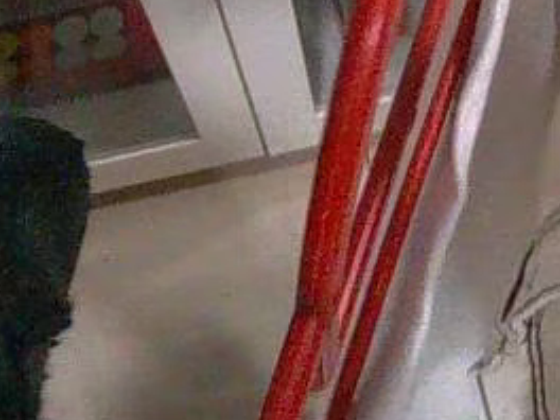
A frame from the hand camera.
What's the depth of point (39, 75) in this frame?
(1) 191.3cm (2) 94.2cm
2
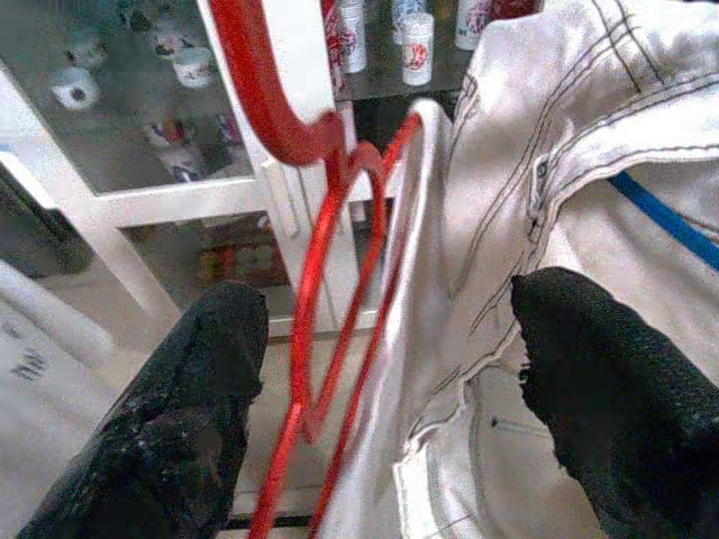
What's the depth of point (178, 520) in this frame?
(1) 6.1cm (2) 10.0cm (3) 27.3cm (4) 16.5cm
1
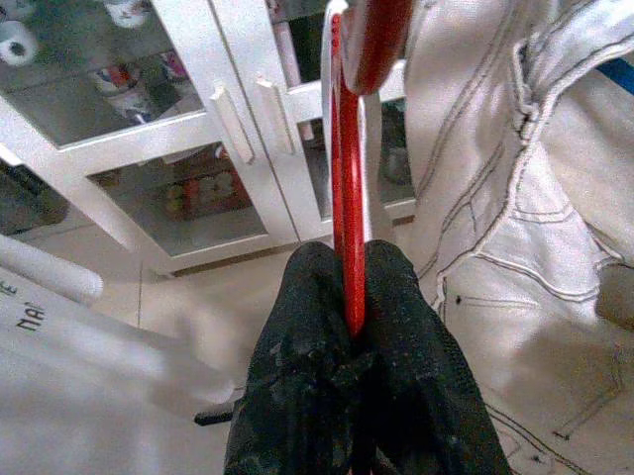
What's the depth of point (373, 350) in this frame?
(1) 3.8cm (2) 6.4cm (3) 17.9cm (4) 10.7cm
2
